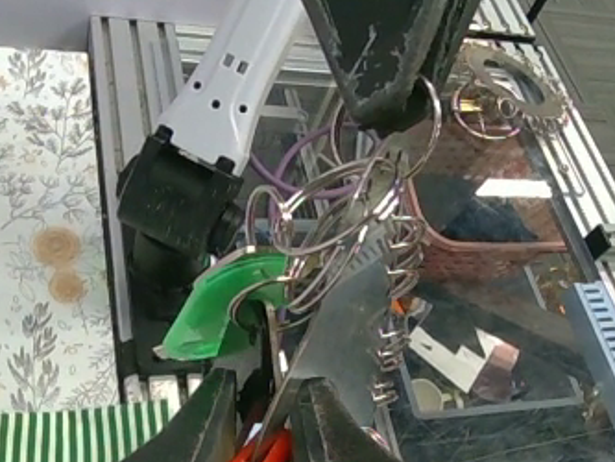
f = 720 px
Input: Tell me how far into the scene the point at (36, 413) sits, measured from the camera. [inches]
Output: The camera is 19.8 inches from the point at (36, 413).
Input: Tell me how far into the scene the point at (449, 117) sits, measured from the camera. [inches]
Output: The camera is 33.5 inches from the point at (449, 117).
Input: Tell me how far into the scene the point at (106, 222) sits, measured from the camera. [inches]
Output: The camera is 24.8 inches from the point at (106, 222).
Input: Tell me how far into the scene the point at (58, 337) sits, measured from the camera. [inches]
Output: The camera is 21.5 inches from the point at (58, 337).
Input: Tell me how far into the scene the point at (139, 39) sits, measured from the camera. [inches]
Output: The camera is 30.3 inches from the point at (139, 39).
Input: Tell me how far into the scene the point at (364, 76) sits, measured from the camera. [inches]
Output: The camera is 5.5 inches from the point at (364, 76).
